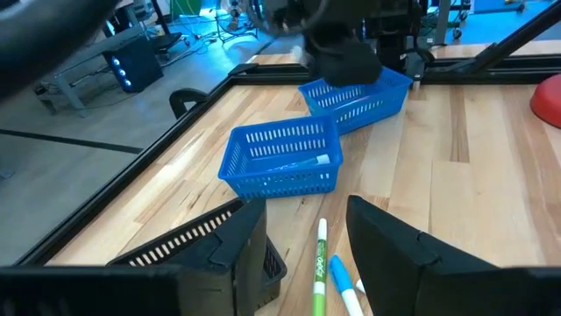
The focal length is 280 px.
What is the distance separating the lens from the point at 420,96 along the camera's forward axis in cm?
50.4

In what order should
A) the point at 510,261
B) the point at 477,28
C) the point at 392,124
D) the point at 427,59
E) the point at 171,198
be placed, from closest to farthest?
1. the point at 510,261
2. the point at 171,198
3. the point at 392,124
4. the point at 427,59
5. the point at 477,28

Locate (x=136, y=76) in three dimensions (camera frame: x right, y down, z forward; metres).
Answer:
(-1.746, -1.004, 3.376)

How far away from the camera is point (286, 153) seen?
439 mm

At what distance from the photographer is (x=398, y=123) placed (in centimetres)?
45.4

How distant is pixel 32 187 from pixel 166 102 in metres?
1.358

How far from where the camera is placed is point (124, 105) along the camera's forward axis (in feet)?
10.380

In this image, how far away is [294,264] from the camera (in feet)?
0.986

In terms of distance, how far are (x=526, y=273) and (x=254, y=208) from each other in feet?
0.226

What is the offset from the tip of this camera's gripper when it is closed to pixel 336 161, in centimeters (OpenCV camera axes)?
(5.4, -1.9, 22.7)

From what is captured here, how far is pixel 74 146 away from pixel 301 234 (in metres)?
3.036

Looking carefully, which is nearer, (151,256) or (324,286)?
(324,286)

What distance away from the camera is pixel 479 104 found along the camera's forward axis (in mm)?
453

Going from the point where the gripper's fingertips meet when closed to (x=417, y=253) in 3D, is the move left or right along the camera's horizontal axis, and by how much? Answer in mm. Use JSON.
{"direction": "right", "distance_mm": 20}

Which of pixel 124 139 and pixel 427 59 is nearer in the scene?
pixel 427 59

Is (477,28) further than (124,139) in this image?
Yes

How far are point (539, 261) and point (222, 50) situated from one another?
425.7cm

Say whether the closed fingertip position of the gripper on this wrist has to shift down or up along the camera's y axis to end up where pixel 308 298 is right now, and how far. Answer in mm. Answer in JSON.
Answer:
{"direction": "down", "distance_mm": 112}

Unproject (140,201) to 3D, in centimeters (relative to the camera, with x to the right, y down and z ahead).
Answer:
(-21.7, 6.2, 43.3)

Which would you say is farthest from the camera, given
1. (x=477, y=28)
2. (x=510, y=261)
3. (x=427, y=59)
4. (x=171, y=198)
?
(x=477, y=28)

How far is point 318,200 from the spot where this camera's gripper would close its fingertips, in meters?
0.258

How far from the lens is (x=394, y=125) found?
455 mm

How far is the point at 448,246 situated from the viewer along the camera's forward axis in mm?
68

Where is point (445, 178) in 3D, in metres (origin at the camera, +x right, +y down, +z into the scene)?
(0.202, 0.022, 0.348)

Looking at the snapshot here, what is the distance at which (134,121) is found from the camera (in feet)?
9.133

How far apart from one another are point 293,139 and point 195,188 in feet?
0.542

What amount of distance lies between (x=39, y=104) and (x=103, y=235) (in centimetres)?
456.7
